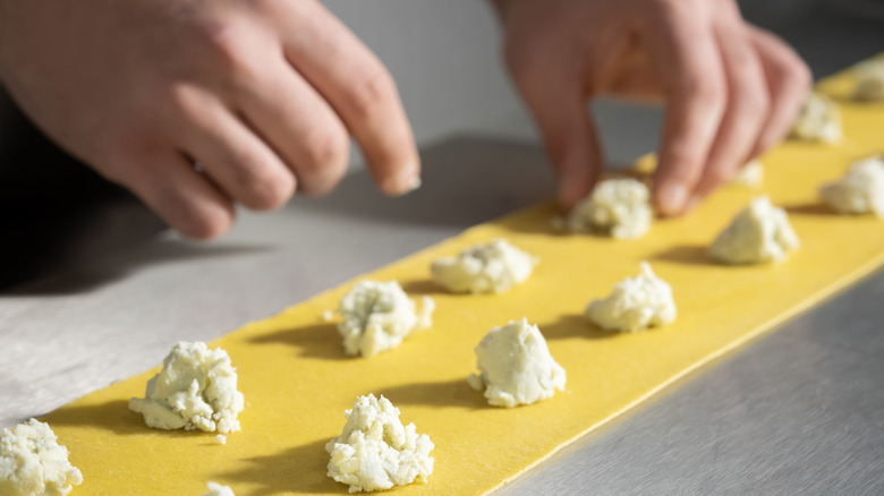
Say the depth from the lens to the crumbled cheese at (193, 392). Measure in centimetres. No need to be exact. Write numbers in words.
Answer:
Thirty-nine centimetres.
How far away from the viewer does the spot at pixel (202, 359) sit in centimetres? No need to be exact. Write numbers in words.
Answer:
Thirty-nine centimetres.
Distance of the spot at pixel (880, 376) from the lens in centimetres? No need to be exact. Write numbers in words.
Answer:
Forty-two centimetres.
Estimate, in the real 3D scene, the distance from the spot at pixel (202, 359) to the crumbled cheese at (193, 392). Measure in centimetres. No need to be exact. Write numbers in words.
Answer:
One centimetre.
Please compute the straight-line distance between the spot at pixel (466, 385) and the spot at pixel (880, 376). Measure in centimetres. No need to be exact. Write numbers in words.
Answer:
Eleven centimetres.
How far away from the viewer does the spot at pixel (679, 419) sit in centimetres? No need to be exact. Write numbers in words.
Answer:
Forty centimetres.
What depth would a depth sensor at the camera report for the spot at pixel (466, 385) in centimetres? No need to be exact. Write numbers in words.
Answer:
Forty-one centimetres.
